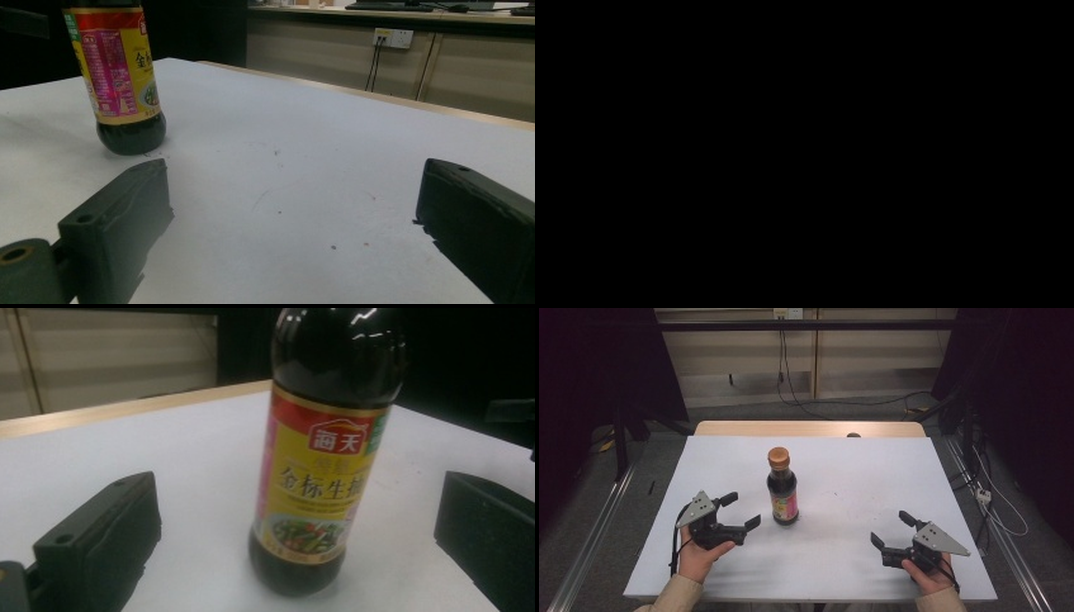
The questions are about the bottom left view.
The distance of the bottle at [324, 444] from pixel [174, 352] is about 170.4 centimeters.
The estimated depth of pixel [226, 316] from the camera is 151.9 centimeters.
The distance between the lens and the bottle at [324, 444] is 14.2 centimeters.
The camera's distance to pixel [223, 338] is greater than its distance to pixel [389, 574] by 136.3 centimeters.
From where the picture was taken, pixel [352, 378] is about 12.6 centimeters away.
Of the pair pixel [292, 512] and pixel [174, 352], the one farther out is pixel [174, 352].
